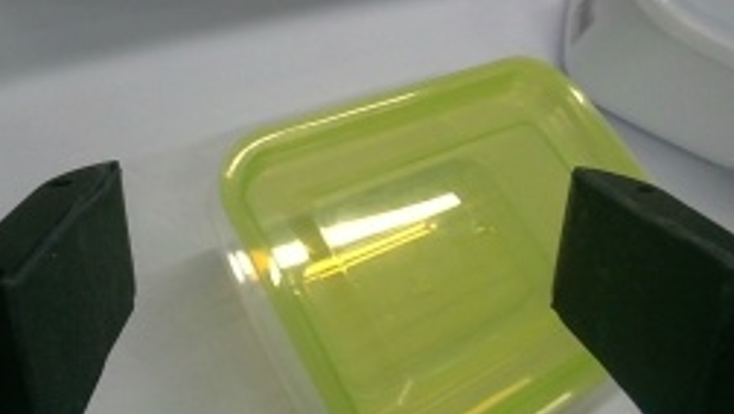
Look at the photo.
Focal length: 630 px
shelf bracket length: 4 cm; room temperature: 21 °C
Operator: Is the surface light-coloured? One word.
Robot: Yes
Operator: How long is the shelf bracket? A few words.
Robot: 4 cm
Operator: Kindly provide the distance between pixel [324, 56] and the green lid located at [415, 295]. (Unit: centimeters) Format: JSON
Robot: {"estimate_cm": 13.6}
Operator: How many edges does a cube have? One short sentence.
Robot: A cube has twelve edges.
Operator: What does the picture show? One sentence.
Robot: A clear container with a translucent green lid sits on a pale surface between two dark gripper fingers.
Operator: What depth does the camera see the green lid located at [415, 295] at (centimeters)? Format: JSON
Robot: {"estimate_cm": 19.1}
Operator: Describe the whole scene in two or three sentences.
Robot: A see-through container with a yellowish-green lid rests on a whitish surface, with bright reflections on its top. Dark gripper fingers come in from the left and right edges. Part of a white, rounded object is visible in the upper right corner.
